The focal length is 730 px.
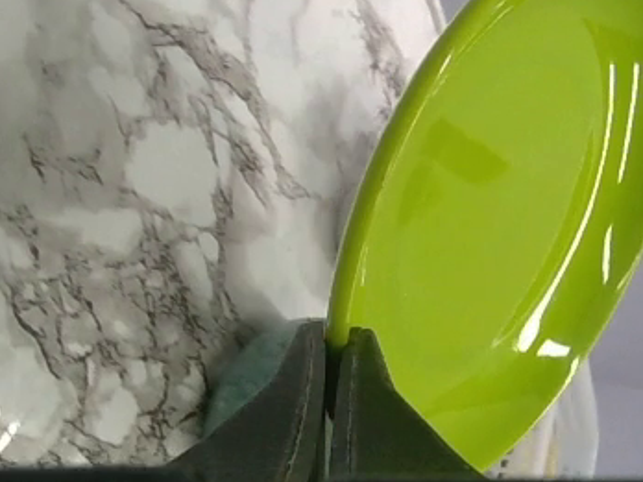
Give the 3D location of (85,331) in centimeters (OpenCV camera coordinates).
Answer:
(-8.4, 3.3, 26.5)

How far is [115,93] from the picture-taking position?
26.5cm

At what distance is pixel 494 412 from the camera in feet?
0.702

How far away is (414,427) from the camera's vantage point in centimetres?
9.1

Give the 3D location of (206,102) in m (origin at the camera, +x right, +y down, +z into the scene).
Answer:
(-0.048, -0.058, 0.310)

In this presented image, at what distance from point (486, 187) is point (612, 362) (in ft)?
2.971

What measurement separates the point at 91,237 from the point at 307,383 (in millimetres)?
173

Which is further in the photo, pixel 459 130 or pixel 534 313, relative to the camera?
pixel 534 313

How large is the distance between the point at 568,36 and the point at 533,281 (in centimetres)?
7.8

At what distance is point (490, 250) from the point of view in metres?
0.197

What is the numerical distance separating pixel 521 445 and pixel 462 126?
1.369ft

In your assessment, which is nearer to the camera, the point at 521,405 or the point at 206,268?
the point at 521,405

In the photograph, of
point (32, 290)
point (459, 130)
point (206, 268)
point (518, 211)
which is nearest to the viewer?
point (459, 130)

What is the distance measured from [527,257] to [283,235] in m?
0.181

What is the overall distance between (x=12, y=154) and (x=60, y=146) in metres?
0.018

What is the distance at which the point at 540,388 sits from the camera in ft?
0.736

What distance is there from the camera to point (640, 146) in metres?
0.215

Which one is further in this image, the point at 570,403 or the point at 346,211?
the point at 570,403

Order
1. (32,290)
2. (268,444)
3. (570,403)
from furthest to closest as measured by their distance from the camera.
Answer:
1. (570,403)
2. (32,290)
3. (268,444)

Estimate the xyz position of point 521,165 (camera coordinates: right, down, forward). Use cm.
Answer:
(5.4, -2.0, 19.1)

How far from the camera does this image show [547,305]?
0.742 feet

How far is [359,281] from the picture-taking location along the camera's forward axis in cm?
13.5

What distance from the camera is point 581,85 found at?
0.190 meters
